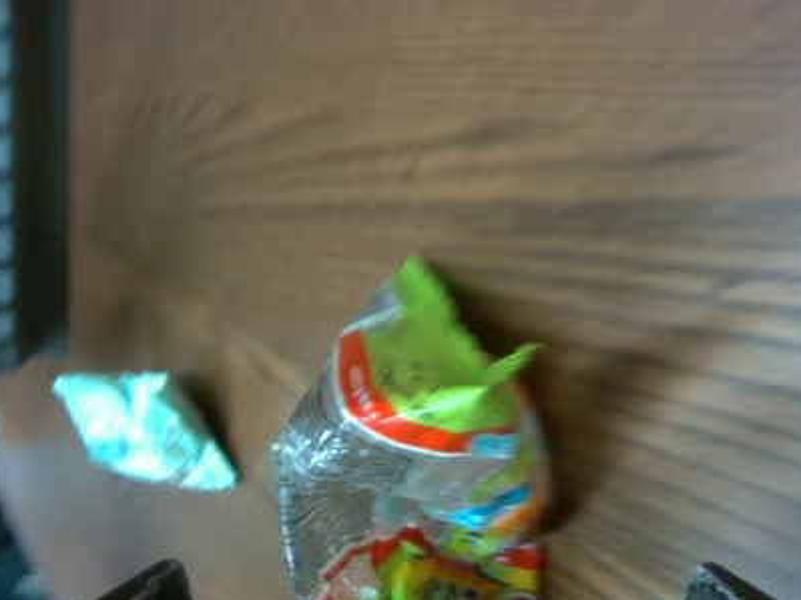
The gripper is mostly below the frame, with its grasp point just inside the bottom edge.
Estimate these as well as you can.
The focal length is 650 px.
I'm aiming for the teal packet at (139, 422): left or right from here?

left

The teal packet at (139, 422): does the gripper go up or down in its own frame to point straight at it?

down

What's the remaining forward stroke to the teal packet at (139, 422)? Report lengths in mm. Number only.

233

